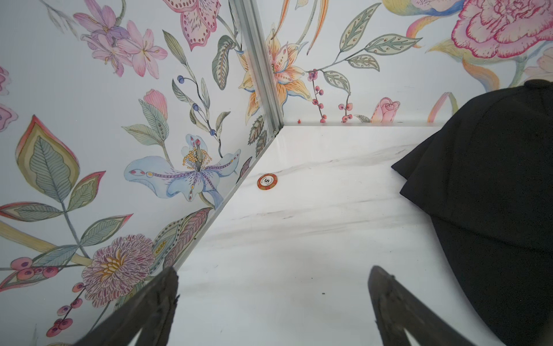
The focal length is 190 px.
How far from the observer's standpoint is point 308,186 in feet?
1.095

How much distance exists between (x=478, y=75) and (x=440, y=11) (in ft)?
0.407

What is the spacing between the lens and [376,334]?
174 millimetres

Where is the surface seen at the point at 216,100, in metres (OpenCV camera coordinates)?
(-0.116, -0.130, 0.395)

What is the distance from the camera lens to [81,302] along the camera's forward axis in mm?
244

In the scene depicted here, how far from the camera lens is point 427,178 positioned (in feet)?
0.685

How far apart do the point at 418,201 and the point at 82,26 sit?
16.68 inches

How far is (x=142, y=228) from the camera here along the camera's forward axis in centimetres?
29.9

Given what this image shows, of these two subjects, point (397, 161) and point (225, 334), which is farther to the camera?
point (397, 161)

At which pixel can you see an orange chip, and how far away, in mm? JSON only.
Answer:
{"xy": [267, 182], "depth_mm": 364}

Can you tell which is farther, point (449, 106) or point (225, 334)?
point (449, 106)

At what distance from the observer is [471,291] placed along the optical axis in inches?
6.40

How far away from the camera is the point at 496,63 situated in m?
0.319

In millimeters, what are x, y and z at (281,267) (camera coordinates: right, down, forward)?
(9, 116, 242)

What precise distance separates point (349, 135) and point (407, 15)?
209 mm

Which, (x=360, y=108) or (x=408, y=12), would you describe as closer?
(x=408, y=12)

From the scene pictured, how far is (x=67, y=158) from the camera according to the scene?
0.222 m

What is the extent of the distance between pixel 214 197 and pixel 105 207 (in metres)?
0.187
